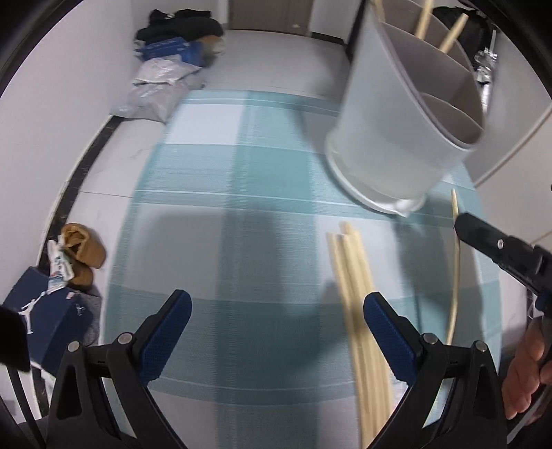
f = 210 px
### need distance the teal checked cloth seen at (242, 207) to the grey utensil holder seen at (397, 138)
11.9 cm.

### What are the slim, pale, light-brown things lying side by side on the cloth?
They are thin sticks that look like wood, similar to chopsticks.

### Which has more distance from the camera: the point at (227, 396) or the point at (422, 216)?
The point at (422, 216).

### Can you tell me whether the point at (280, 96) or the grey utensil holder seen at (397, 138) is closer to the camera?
The grey utensil holder seen at (397, 138).

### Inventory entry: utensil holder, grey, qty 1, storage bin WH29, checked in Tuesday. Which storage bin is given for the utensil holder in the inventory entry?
Storage bin WH29.

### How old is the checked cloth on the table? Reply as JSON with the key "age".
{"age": "can't tell from the photo"}

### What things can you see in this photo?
I can see a checked cloth, a grey container with sticks in it, more pale sticks on the cloth, black gripper fingers, part of a person's hand, and some items on the floor in the background.

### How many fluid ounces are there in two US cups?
There are 16 US fluid ounces in two US cups.

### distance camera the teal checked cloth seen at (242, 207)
16.0 cm.

